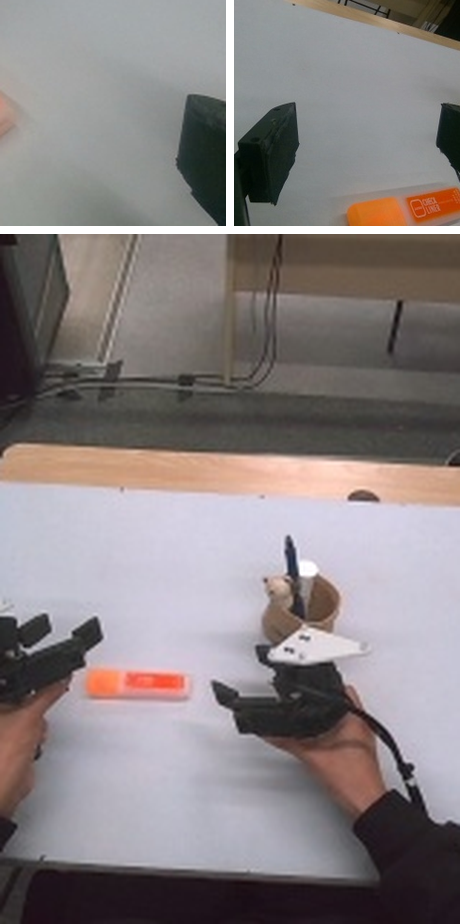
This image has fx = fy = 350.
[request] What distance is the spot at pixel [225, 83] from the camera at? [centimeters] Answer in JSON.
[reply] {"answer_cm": 18.2}
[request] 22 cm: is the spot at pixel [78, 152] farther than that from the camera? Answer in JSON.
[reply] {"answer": false}
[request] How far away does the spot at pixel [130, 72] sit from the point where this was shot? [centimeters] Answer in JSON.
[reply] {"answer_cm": 18.6}
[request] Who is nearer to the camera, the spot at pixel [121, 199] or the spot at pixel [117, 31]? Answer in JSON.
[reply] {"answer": "spot at pixel [121, 199]"}
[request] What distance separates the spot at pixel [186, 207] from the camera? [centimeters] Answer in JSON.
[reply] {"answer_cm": 14.1}
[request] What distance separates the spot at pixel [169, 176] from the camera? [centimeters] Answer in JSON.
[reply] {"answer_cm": 14.9}
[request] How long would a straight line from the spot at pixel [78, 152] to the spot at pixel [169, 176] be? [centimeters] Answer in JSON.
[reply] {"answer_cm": 3.9}
